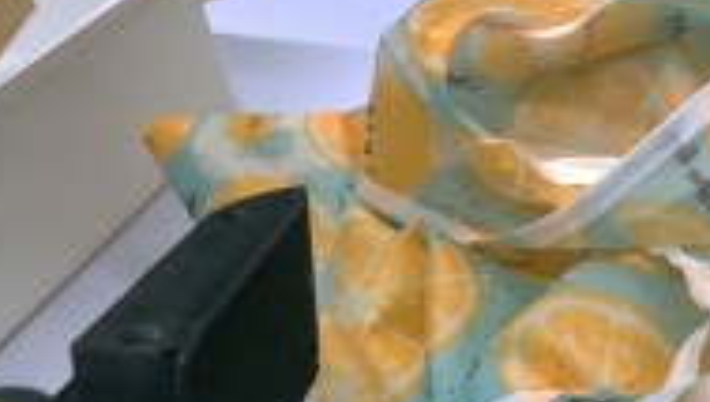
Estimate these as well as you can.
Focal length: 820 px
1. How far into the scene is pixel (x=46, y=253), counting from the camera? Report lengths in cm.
31.9 centimeters.
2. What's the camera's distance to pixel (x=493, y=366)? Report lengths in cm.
17.0 centimeters.
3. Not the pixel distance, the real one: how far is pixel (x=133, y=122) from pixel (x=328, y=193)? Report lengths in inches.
4.4 inches.
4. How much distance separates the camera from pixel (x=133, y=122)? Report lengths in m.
0.336 meters.
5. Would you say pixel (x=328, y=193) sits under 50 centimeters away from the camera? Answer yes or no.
Yes.
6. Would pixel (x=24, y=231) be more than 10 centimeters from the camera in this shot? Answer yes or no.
Yes.
